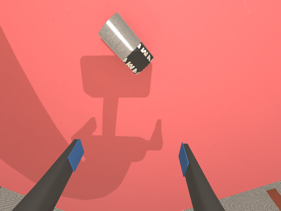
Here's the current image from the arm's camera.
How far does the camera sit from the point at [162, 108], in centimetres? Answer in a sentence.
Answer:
Along the camera's viewing axis, the point at [162, 108] is 18.1cm out.
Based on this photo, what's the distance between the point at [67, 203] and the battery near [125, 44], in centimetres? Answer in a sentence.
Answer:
The Euclidean distance from the point at [67, 203] to the battery near [125, 44] measures 42.5cm.
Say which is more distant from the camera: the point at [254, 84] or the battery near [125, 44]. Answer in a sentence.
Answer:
Checking the point at [254, 84] against the battery near [125, 44], the farther from the camera turns out to be the point at [254, 84].
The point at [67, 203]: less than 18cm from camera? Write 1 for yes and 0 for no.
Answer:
0
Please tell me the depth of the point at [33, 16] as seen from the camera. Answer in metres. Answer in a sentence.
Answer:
From where the picture was taken, the point at [33, 16] is about 0.129m away.
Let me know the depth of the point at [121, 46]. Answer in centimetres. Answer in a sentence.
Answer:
Looking through the camera, the point at [121, 46] is about 11.7cm away.
